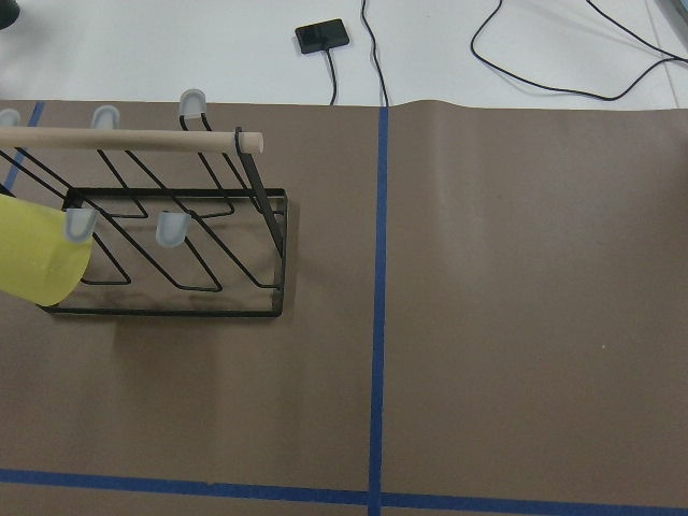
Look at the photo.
depth of the spot at pixel (589, 463): 40.4 cm
the spot at pixel (679, 99) observed depth: 69.1 cm
sensor-to-spot at pixel (453, 47) distance: 74.6 cm
depth at the spot at pixel (181, 277): 48.4 cm
viewer distance to the spot at pixel (659, 330): 44.7 cm
depth reading for the spot at pixel (634, 211): 49.8 cm
depth reading for the spot at pixel (314, 339): 45.5 cm
